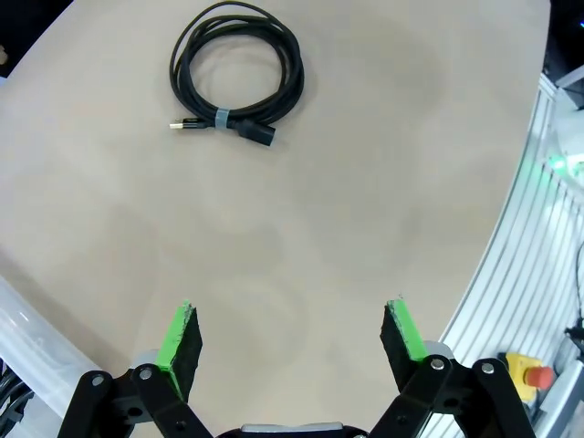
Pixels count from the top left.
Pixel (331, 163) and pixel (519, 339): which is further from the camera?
pixel (519, 339)
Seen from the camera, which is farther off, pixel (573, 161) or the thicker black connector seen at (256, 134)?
pixel (573, 161)
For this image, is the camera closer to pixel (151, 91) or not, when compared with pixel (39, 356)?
no
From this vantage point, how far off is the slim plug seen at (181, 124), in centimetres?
~29.2cm
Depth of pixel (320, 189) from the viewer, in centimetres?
~30.7cm
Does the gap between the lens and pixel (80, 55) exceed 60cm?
no
